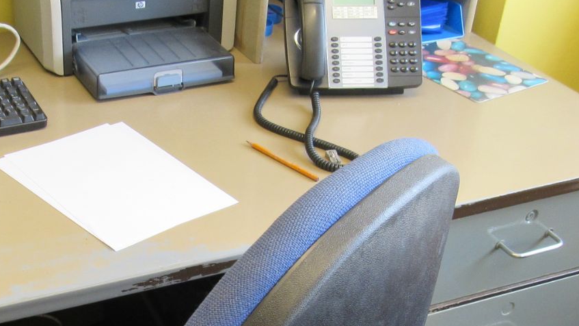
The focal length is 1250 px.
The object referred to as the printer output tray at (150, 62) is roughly 0.24 m long.
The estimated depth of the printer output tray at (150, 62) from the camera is 1.89 m.
